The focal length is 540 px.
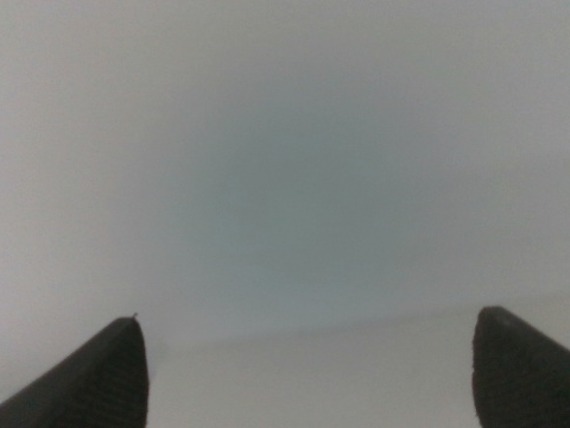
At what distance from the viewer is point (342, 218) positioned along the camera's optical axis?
0.631 meters

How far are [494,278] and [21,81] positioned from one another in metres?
0.584

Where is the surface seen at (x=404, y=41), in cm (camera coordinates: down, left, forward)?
(-18.3, -12.7, 57.1)

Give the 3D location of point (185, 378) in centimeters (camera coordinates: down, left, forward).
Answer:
(19.4, 11.6, 63.6)

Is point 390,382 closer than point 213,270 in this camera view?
Yes

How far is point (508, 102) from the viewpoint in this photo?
23.70 inches

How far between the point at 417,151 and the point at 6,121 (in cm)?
44.9

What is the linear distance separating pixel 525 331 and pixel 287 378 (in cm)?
51.7

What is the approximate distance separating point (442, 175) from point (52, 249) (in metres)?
0.462

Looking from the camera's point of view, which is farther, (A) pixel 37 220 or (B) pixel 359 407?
(A) pixel 37 220

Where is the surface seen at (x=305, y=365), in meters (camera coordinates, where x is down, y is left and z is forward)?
(0.173, -0.024, 0.615)

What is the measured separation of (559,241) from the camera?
65.4 cm

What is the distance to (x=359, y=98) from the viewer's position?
0.589 metres

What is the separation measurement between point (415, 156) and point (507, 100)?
0.387 ft

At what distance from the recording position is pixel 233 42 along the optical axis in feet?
1.851

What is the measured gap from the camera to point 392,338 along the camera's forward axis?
643 millimetres

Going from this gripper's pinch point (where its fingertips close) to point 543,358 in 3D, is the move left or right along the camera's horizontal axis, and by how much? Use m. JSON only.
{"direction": "right", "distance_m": 0.039}

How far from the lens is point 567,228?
64.9 cm

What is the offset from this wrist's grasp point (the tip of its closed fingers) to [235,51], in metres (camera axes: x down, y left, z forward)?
(-0.202, 0.057, 0.448)

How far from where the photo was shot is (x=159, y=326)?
66.5 cm

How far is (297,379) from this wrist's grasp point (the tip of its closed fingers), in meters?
0.491

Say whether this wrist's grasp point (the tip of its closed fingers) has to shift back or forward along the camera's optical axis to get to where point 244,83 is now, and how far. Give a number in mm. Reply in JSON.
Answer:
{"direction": "forward", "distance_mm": 459}

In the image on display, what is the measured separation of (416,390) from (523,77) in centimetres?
35.3

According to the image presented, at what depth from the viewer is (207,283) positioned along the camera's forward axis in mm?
651
